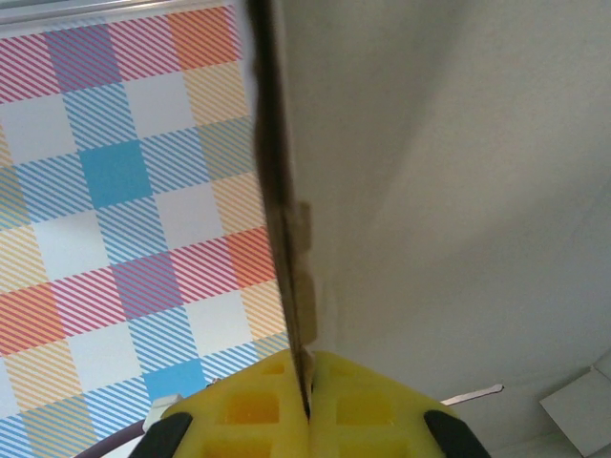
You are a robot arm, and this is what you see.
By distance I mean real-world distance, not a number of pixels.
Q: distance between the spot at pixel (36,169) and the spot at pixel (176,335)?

0.317m.

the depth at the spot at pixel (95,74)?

0.549m.

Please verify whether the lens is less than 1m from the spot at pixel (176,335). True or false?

True.

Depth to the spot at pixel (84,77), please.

0.546m.

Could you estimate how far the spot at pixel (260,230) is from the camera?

0.597m.

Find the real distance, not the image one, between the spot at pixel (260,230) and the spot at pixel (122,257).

0.210m.

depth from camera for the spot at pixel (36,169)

0.538m.

